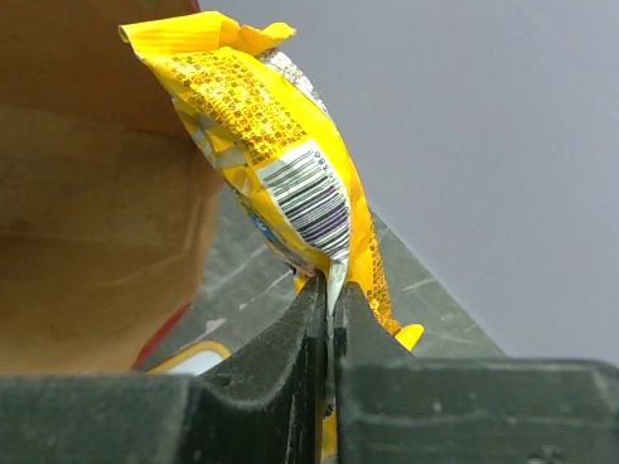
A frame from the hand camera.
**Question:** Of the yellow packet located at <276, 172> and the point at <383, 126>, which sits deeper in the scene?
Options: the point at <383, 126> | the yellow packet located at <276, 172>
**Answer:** the point at <383, 126>

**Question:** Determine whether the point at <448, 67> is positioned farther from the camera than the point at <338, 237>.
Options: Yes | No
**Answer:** Yes

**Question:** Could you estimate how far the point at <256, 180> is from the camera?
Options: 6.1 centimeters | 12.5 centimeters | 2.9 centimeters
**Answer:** 12.5 centimeters

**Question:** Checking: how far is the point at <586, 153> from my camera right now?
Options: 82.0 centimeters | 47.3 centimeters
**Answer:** 47.3 centimeters

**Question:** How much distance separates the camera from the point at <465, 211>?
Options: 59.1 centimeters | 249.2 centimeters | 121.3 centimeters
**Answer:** 59.1 centimeters

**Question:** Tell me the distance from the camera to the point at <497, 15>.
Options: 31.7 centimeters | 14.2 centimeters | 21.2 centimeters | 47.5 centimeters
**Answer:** 47.5 centimeters

